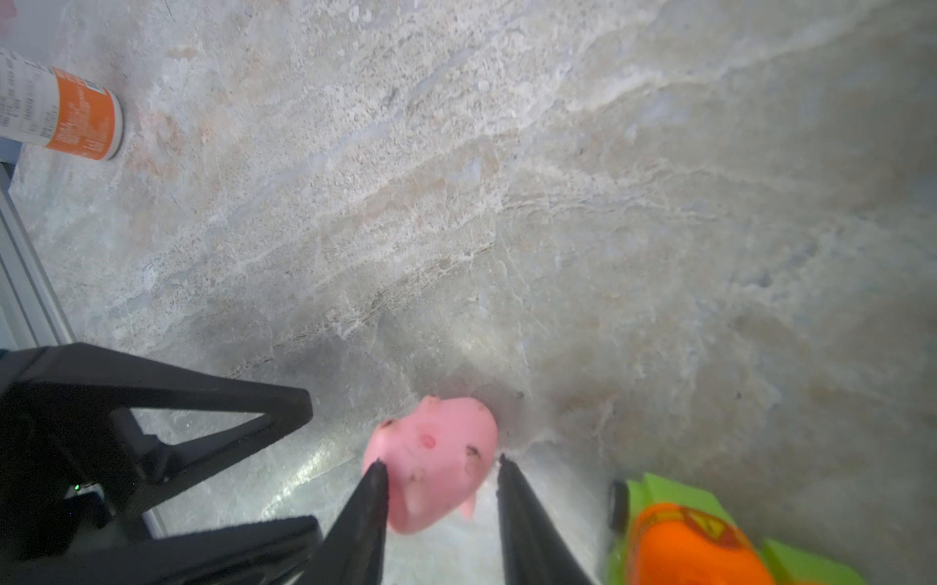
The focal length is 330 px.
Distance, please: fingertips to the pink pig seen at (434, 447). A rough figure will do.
~1 centimetre
